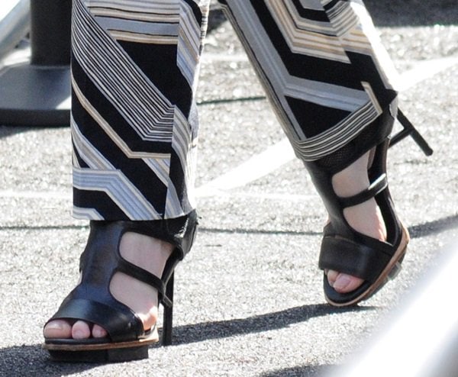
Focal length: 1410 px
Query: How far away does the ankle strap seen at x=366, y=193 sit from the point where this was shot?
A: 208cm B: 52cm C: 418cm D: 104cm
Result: A: 208cm
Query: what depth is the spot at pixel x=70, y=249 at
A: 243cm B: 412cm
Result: A: 243cm
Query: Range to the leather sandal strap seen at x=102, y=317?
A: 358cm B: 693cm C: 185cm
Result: C: 185cm
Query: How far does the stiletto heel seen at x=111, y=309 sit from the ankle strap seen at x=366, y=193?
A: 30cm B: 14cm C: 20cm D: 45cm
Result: D: 45cm
